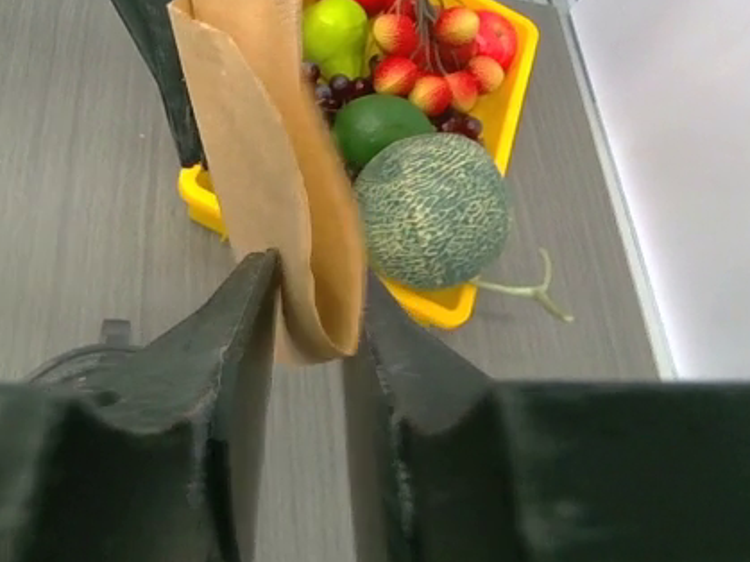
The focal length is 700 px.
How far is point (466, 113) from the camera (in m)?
0.649
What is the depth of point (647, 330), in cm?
66.9
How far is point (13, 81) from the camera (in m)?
0.586
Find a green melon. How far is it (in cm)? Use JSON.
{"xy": [432, 192], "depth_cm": 48.0}
